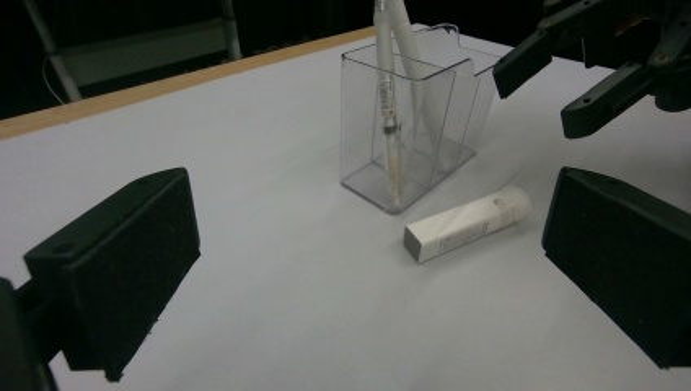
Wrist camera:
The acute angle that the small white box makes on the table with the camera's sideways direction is 23 deg.
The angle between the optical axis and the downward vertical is 51 deg.
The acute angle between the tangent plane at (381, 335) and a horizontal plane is 0 deg.
